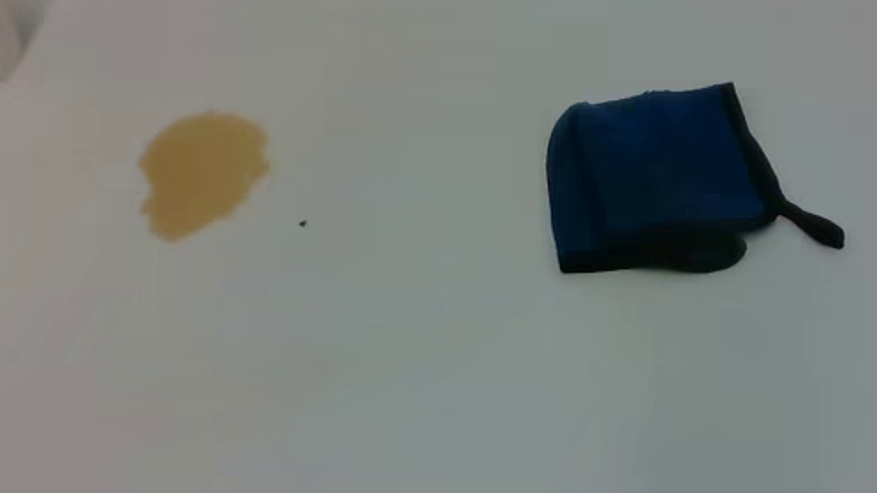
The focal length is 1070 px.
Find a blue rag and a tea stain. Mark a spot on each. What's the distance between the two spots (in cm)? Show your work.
Blue rag: pixel (654, 182), depth: about 59.6 cm
Tea stain: pixel (201, 171), depth: about 61.8 cm
Gap in the image plane: about 25.8 cm
Depth gap = 61.8 - 59.6 = 2.2 cm
Total distance = sqrt(gap in the image plane^2 + depth gap^2) = sqrt(25.8^2 + 2.2^2) = 25.9 cm
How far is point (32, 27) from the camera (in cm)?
68.2
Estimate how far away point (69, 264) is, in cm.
58.3
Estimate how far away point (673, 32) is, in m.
0.68
